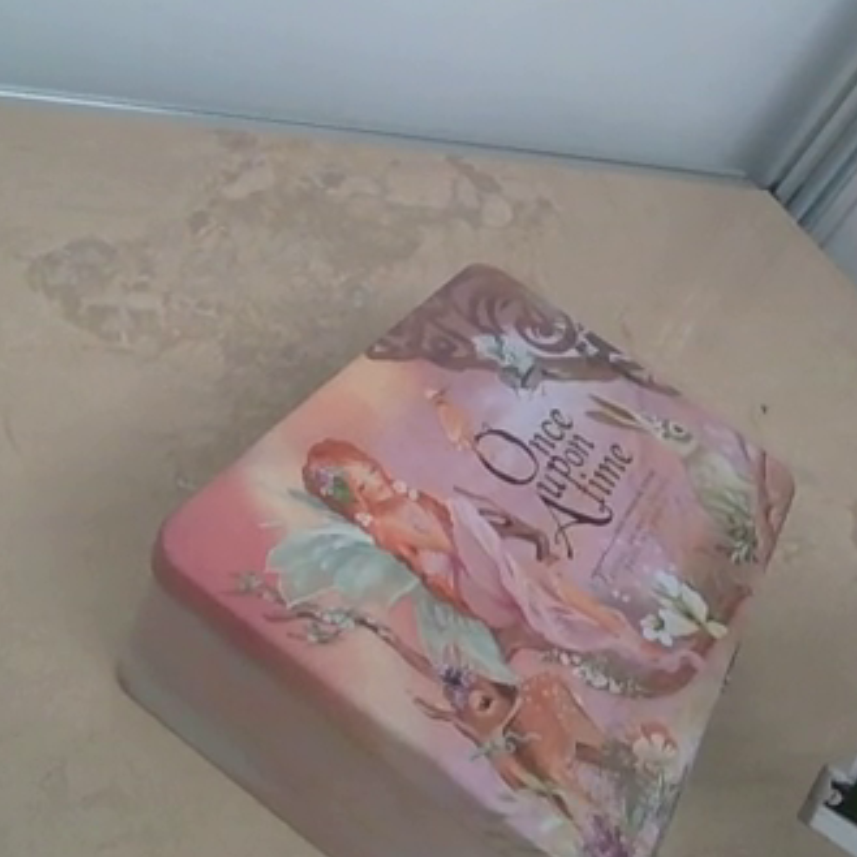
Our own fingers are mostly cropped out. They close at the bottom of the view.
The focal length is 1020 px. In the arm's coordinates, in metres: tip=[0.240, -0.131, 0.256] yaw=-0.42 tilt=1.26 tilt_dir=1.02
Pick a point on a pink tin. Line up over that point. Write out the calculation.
Pink tin: pixel (438, 621)
Spot straight below the gripper: below the picture
Gap right in the picture ≈ 0.080 m
Gap up in the picture ≈ 0.152 m
Picture right, in the arm's axes = (cos(yaw), sin(yaw)) = (cos(-0.42), sin(-0.42)) = (0.913, -0.408)
Picture up, in the arm's axes = (-sin(yaw), cos(yaw)) = (0.408, 0.913)
Move = gap right × picture right + gap up × picture up = 0.080 × (0.913, -0.408) + 0.152 × (0.408, 0.913) = (0.135, 0.106) m
Target = tip + move = (0.240, -0.131) + (0.135, 0.106) = (0.375, -0.025) m
Length of the move = √(0.135² + 0.106²) = 0.172 m
Lined up to begin with (within 0.02 m)? 0.172 ≥ 0.02, so no
